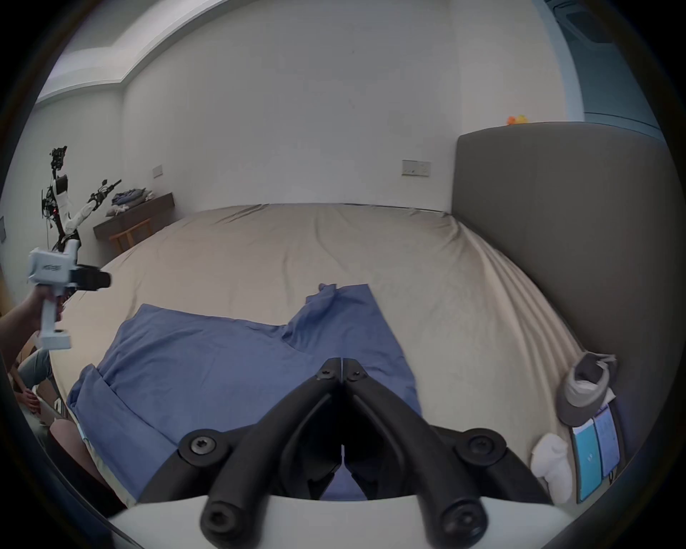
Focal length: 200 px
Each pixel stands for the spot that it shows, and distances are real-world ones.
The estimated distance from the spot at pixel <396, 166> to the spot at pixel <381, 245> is 699 millimetres.
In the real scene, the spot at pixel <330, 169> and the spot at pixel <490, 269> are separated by 1025 millimetres, point to point.
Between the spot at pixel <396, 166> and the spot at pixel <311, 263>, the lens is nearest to the spot at pixel <311, 263>.
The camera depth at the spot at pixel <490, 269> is 514 millimetres.
